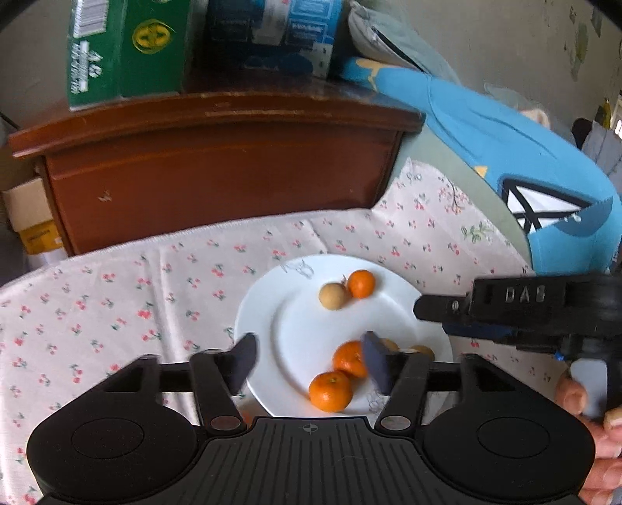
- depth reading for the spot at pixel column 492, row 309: 11.8 centimetres
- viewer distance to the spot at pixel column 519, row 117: 23.2 centimetres
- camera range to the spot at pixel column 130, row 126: 19.6 centimetres
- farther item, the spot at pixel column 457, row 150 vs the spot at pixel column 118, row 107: The spot at pixel column 457, row 150
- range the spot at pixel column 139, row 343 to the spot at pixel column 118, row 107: 20.6 centimetres
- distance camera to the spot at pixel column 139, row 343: 21.5 centimetres
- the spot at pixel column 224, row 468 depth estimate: 4.5 centimetres
